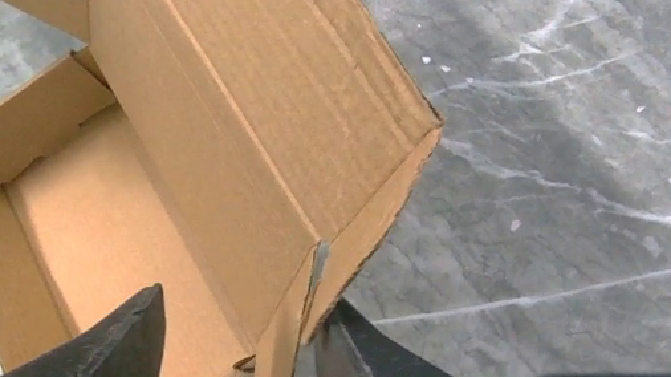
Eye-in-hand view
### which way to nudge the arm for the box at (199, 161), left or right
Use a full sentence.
To reach the box at (199, 161), the hand has to go left.

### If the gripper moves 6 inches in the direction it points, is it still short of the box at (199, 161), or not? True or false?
False

